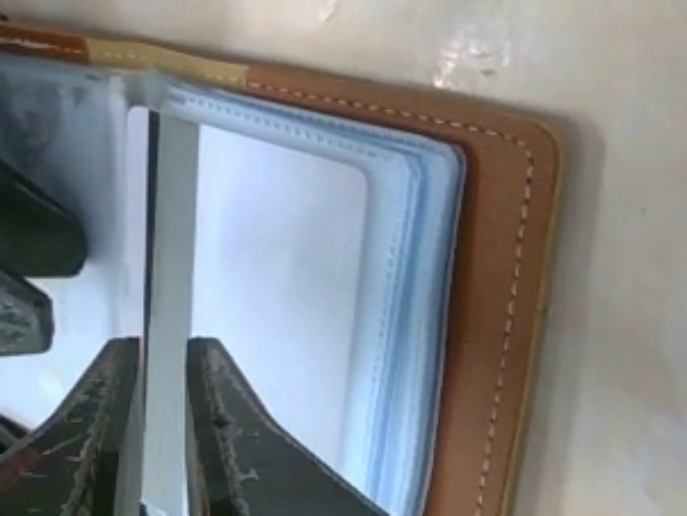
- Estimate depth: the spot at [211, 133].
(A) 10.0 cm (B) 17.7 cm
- (B)
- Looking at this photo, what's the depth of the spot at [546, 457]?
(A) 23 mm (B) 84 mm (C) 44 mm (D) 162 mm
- (D)
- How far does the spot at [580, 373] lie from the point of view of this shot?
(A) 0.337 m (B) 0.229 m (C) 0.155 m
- (C)
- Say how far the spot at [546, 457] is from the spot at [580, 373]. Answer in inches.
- 0.6 in
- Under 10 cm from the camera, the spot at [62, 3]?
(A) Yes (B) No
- (B)
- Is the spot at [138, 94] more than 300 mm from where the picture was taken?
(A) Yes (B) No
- (B)
